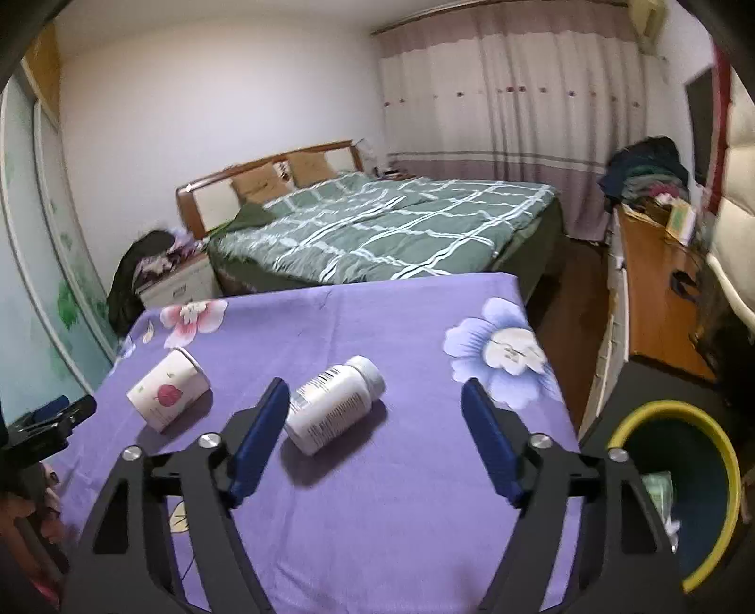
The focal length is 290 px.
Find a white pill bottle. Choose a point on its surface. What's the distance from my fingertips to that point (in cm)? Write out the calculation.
Where the fingertips would meet: pixel (376, 389), depth ≈ 12.9 cm
White pill bottle: pixel (338, 404), depth ≈ 19.6 cm
Ahead = object depth − fingertip depth = 19.6 − 12.9 = 6.7 cm
Right of the fingertips ≈ -2.6 cm
Down from the fingertips ≈ 3.0 cm
Straight-line distance = √(ahead² + right² + down²) = √(6.7² + (-2.6)² + 3.0²) = 7.8 cm
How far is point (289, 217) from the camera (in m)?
1.749
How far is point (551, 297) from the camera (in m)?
1.600
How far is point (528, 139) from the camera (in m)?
2.067
